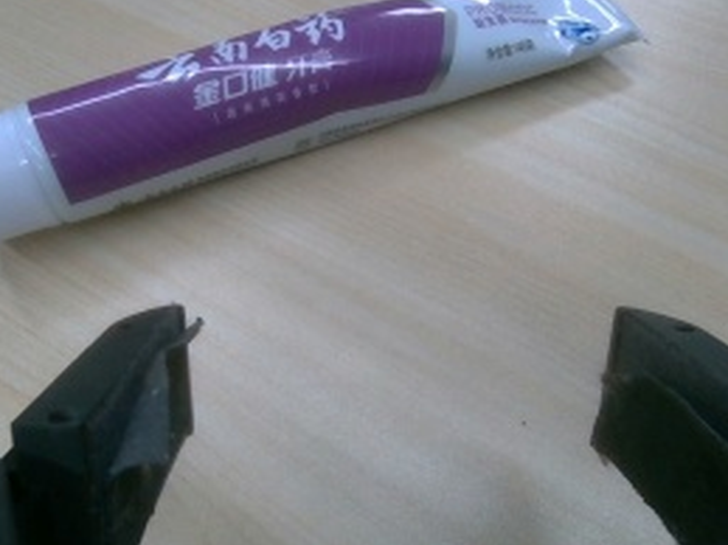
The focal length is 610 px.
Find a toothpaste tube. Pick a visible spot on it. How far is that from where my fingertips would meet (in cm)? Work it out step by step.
Where the fingertips would meet: pixel (387, 335), depth ≈ 11.2 cm
Toothpaste tube: pixel (282, 82), depth ≈ 15.1 cm
Forward = object depth − fingertip depth = 15.1 − 11.2 = 3.9 cm
Right of the fingertips ≈ -2.3 cm
Down from the fingertips ≈ -6.0 cm
Straight-line distance = √(forward² + right² + down²) = √(3.9² + (-2.3)² + (-6.0)²) = 7.5 cm
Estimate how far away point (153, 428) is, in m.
0.082
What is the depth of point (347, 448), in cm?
13.4
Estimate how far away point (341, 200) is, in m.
0.168
